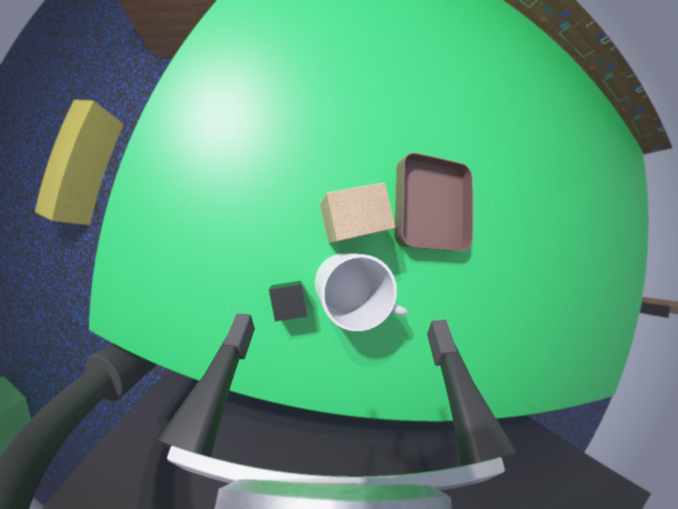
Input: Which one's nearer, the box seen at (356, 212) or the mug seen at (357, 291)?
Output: the box
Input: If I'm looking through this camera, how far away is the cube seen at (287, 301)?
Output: 32.3 cm
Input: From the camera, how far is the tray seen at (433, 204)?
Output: 39.5 cm
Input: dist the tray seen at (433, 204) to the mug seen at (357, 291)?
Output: 18.1 cm
